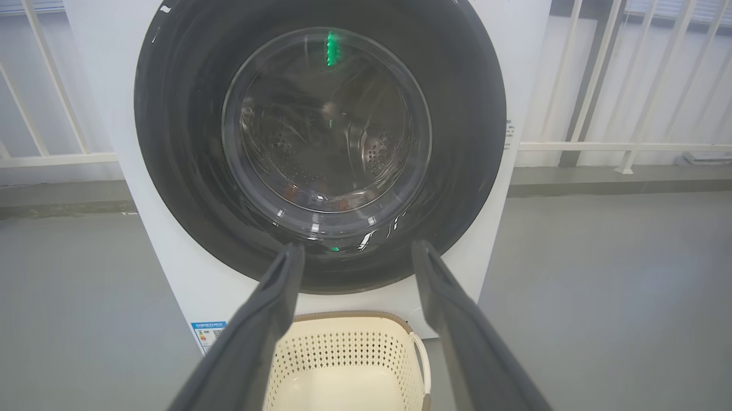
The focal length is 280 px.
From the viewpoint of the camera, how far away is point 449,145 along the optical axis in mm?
387

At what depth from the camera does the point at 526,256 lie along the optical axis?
898 millimetres

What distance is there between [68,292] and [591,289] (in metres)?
1.41

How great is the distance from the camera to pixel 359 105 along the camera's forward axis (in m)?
0.40

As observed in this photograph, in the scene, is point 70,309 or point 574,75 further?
point 574,75

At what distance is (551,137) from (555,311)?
882 mm

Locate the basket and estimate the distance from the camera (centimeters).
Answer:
(343,349), 54.5 centimeters

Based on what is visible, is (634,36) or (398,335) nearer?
(398,335)

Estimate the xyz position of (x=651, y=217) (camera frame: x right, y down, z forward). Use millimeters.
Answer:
(1158, 76, 1090)

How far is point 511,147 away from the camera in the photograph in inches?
16.56

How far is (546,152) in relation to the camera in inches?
51.98

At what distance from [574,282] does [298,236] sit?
795mm

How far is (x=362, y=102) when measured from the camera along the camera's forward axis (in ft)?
1.29

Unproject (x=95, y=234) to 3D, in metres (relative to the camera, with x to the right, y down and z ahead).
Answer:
(-0.904, 0.119, 0.907)

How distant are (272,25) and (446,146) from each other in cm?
26.2

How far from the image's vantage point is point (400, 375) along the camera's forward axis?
0.52m

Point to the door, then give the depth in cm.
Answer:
[183, 142], 35.0 cm

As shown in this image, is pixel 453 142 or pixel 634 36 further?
pixel 634 36

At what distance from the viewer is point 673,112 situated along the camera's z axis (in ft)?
3.79
